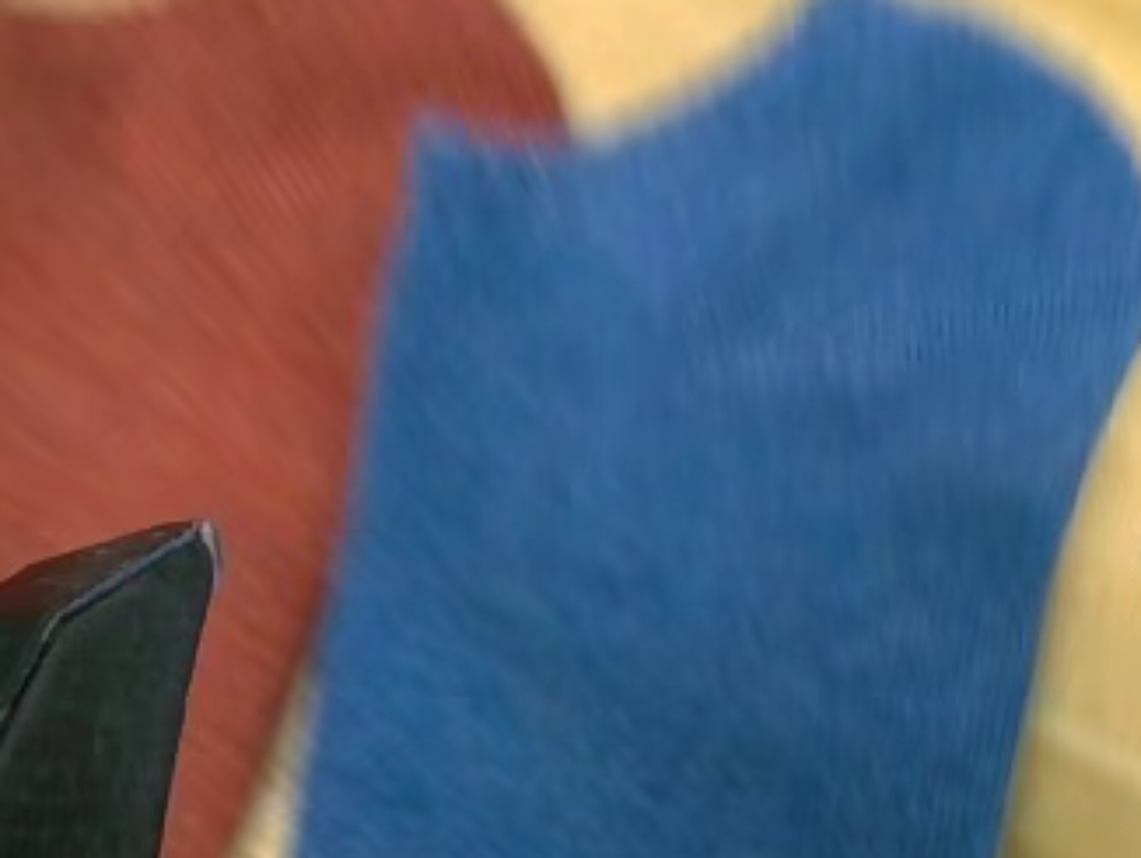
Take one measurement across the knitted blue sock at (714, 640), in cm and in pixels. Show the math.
True size ≈ 8.2 cm
Edge pixels: (341, 566), (1024, 703)
Apparent size = √((1024 − 341)² + (703 − 566)²) = 697 px
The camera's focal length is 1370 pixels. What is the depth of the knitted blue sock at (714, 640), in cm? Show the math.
Depth = focal length × true size ÷ apparent size = 1370 × 8.2 ÷ 697 = 16.1 cm
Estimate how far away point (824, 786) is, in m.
0.155
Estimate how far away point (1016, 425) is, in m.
0.170
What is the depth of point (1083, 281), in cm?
17.4
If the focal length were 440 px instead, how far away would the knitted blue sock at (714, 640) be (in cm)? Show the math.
Depth = focal length × true size ÷ apparent size = 440 × 8.2 ÷ 697 = 5.2 cm
